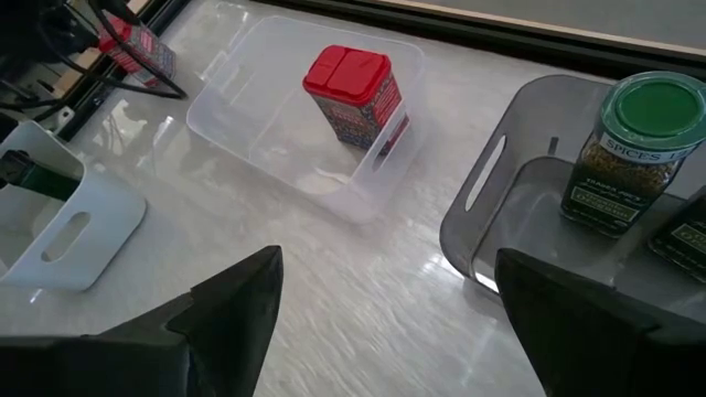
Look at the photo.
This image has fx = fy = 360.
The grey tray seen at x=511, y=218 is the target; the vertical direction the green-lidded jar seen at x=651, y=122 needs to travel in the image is down.
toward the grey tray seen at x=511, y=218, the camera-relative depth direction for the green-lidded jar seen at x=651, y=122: farther
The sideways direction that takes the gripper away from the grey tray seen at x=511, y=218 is left.
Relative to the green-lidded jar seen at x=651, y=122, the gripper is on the left.
